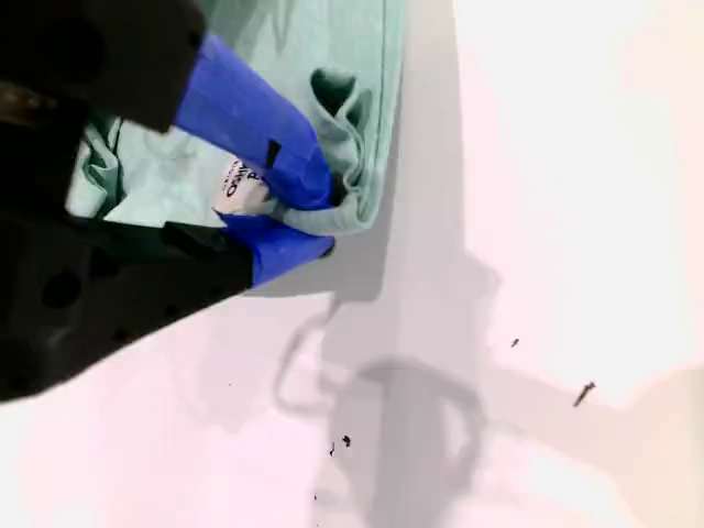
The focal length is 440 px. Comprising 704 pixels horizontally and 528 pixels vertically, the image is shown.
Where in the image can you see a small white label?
(234,187)

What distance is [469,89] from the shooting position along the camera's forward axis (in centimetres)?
10.5

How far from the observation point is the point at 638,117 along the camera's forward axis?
8.9cm

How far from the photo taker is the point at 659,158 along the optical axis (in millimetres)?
87

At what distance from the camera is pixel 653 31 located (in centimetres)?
8.8

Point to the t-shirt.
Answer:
(164, 180)

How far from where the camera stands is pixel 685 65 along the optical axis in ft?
0.279

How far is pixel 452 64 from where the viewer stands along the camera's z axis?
0.107 meters

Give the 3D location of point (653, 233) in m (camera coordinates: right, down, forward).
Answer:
(0.061, -0.007, 0.088)

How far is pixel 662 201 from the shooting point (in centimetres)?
8.7

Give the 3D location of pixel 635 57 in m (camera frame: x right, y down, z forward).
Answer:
(0.058, -0.044, 0.089)

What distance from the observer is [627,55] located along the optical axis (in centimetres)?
9.0
